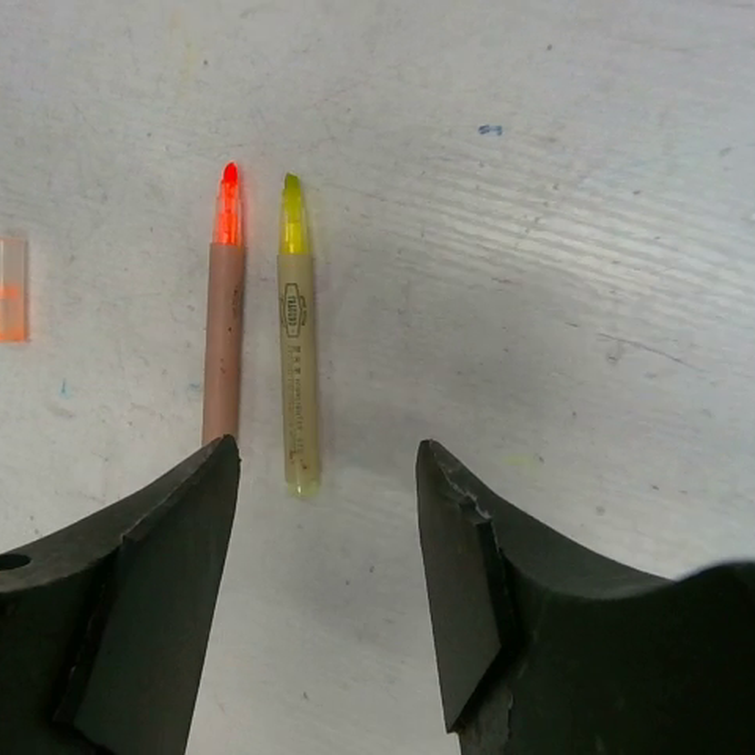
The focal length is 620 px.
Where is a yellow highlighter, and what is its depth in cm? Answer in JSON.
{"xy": [296, 291], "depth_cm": 20.0}
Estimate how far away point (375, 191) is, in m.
0.196
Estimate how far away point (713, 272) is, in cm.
17.6
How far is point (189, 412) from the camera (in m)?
0.224
